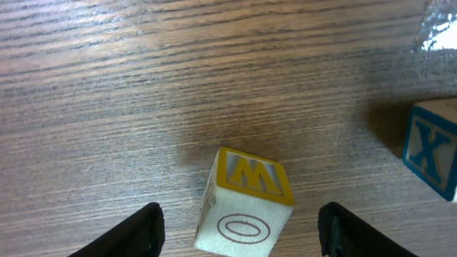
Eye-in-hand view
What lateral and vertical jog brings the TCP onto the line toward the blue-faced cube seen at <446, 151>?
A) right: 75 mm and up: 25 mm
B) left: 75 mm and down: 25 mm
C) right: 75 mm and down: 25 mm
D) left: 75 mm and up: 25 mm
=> A)
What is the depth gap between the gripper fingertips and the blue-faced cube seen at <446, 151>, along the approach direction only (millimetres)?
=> 7 mm.
